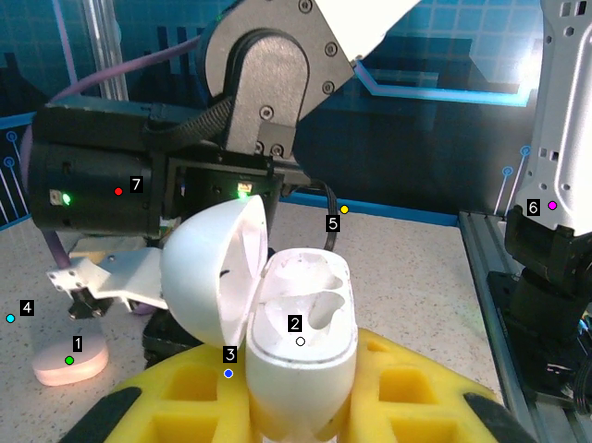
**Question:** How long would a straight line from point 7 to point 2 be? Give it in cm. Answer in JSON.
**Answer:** {"result_cm": 14.7}

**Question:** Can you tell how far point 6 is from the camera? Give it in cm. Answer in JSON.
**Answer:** {"result_cm": 30.9}

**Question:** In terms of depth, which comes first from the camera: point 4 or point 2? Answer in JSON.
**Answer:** {"result": "point 2"}

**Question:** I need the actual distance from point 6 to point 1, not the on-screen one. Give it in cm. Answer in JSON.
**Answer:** {"result_cm": 44.2}

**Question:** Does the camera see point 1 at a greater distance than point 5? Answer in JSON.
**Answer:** {"result": false}

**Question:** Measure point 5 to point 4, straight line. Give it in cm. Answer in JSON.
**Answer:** {"result_cm": 53.1}

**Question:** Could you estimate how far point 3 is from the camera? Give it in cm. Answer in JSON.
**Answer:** {"result_cm": 6.7}

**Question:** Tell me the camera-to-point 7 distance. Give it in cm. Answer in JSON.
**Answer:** {"result_cm": 17.3}

